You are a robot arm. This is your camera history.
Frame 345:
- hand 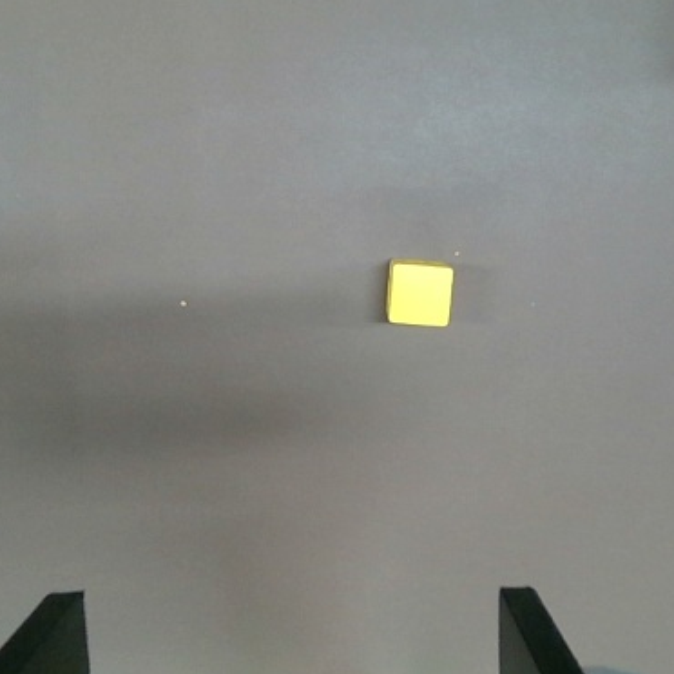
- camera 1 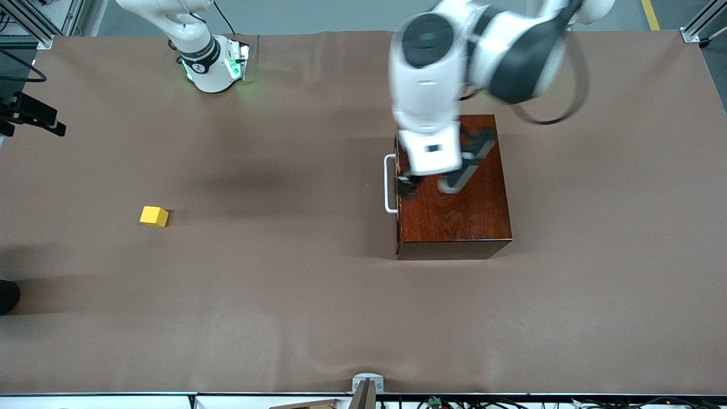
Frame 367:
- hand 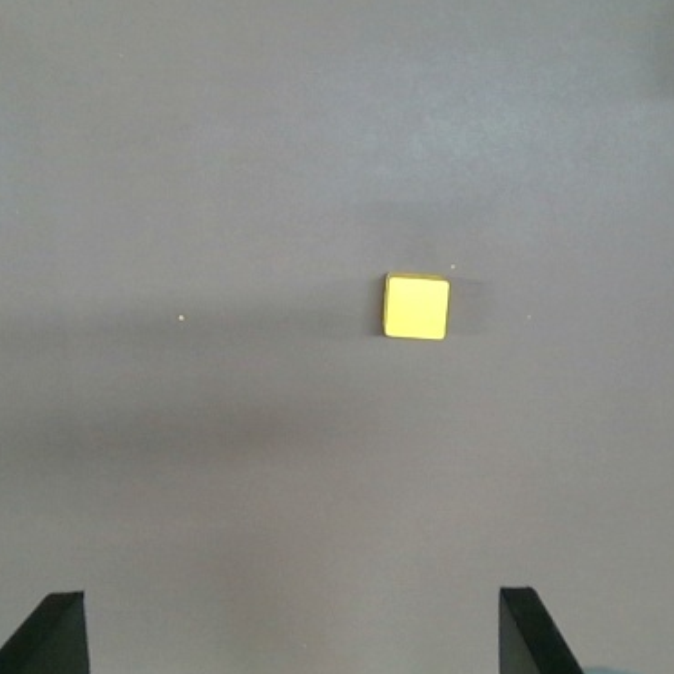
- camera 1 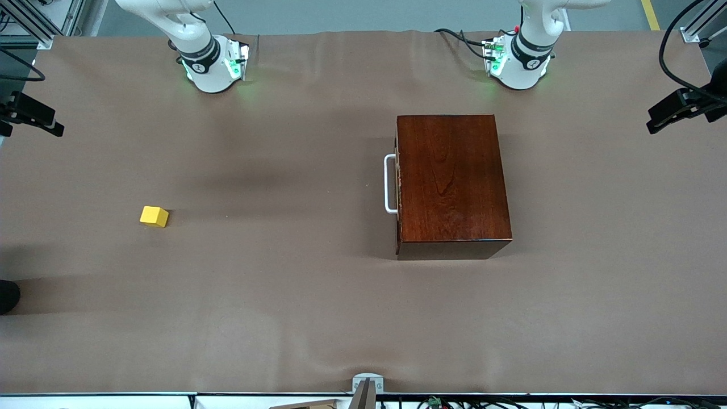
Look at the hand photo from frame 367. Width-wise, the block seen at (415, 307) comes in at 56 millimetres.
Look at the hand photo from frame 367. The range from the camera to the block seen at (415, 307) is 588 millimetres.
